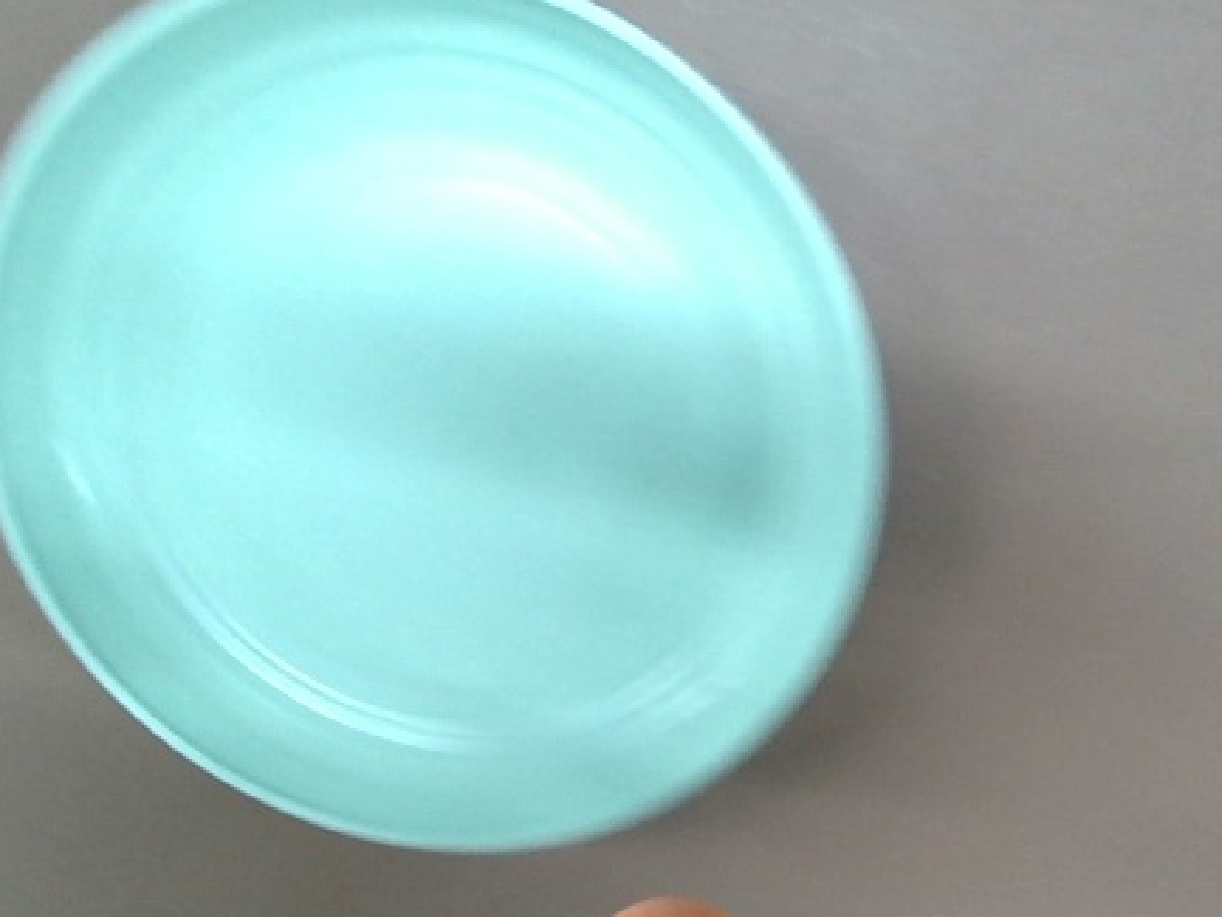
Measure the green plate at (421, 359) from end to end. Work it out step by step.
Actual size ≈ 19.8 cm
Opposite edges: (80, 57), (760, 738)
Apparent size = √((760 − 80)² + (738 − 57)²) = 962 px
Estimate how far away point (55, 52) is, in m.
0.234
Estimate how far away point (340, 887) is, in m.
0.310
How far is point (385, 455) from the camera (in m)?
0.260
